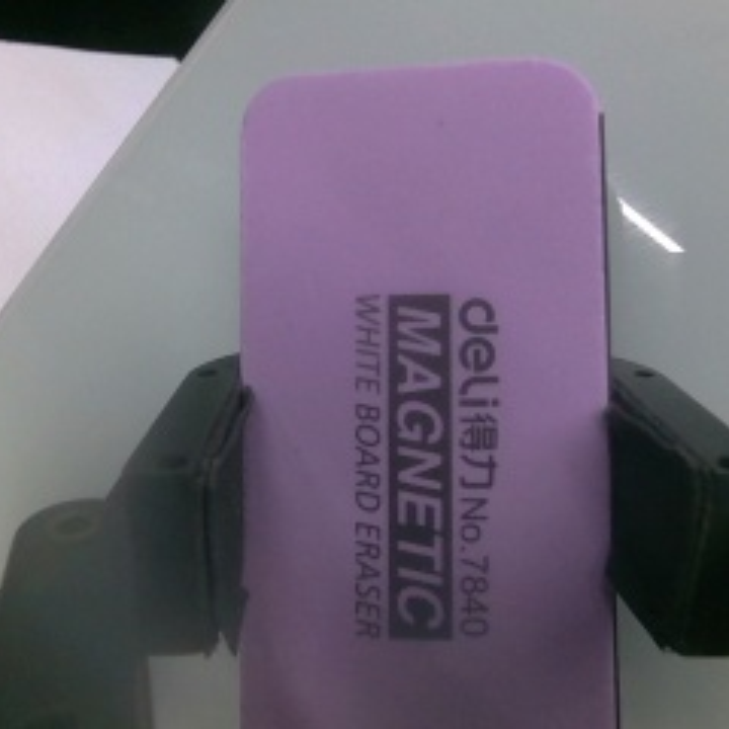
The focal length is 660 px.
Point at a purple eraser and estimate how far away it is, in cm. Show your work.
Location: (426, 621)
Endpoints: (256, 394), (605, 394)
Size in the image = 605 − 256 = 349 px
Actual size ≈ 4.6 cm
Depth = focal length × actual size ÷ size in the image = 660 × 4.6 ÷ 349 = 8.7 cm
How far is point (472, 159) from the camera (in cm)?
8.7
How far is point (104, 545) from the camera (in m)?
0.065
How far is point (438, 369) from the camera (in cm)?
8.6
